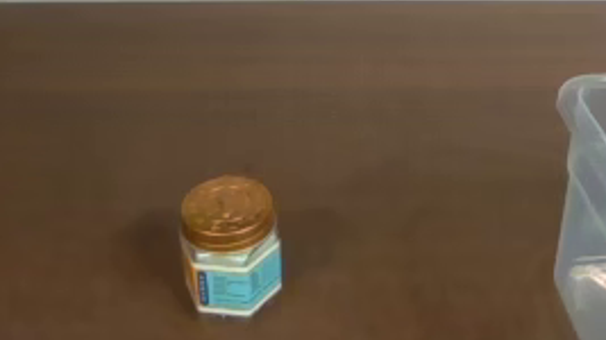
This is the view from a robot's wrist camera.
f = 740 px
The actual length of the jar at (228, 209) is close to 60 mm.
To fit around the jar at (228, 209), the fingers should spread 41 mm.
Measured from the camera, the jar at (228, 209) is 308 mm away.
